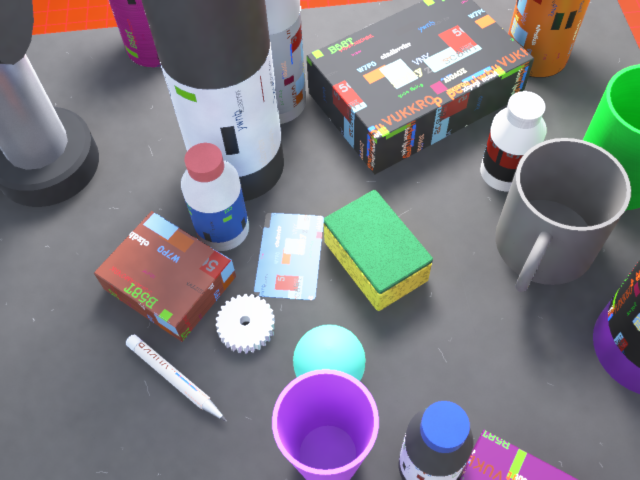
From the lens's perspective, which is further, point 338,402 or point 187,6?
point 338,402

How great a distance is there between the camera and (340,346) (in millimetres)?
550

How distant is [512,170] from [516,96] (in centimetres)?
7.0

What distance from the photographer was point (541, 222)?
22.17 inches

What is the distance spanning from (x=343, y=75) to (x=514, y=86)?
171 millimetres

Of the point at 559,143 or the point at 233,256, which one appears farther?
the point at 233,256

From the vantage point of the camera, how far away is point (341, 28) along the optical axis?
2.613 ft

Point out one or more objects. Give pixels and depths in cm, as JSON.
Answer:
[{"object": "marker", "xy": [173, 376], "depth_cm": 58.8}, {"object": "mug", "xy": [565, 198], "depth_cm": 66.0}]

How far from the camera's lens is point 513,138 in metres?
0.62

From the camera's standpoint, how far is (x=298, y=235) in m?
0.66

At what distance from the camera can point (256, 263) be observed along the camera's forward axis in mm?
651

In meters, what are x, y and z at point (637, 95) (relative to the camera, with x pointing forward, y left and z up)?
(0.647, -0.283, 0.129)

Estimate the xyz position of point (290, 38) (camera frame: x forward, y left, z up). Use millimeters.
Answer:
(643, 26, 178)

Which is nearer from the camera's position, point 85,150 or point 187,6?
point 187,6

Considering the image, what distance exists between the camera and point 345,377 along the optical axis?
498mm

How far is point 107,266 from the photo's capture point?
617 millimetres

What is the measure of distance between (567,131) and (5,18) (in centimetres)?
51.2

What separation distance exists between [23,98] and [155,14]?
0.17 meters
